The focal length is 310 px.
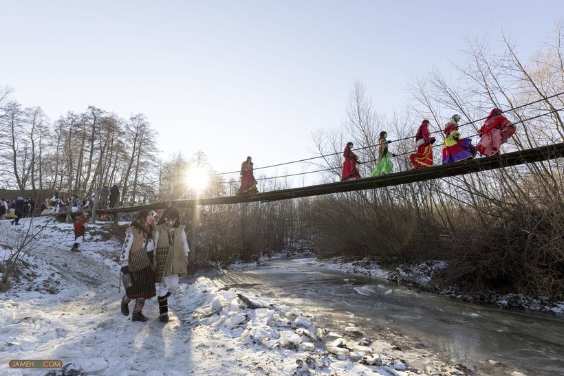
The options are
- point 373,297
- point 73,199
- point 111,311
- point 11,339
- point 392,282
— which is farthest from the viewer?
point 73,199

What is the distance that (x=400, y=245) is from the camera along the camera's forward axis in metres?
18.2

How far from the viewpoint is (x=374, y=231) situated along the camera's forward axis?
20.2 metres

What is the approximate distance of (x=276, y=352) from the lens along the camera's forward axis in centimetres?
385

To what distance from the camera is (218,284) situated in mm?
12344

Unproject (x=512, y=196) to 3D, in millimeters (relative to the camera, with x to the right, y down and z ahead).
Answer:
(7680, 275, 10203)

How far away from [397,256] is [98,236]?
17434 millimetres

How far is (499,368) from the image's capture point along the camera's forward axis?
4.33 m

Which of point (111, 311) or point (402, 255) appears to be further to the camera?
point (402, 255)

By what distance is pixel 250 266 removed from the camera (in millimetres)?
22750

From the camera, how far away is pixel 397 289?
1166cm

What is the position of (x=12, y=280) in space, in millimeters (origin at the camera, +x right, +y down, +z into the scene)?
(-6370, 2191, 7234)

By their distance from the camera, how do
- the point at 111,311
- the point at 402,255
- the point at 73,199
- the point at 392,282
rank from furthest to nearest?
1. the point at 73,199
2. the point at 402,255
3. the point at 392,282
4. the point at 111,311

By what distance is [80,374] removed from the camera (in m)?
2.97

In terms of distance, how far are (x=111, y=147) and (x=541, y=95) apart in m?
34.4

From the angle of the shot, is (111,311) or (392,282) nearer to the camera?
(111,311)

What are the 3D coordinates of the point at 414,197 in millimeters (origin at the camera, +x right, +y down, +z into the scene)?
(7706, 560, 17844)

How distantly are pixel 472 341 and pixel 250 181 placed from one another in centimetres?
901

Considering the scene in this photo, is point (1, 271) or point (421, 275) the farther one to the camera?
point (421, 275)

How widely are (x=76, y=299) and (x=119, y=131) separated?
28289 mm

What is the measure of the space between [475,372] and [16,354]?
222 inches

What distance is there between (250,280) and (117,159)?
26.9 m

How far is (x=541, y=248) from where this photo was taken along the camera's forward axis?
8.28m
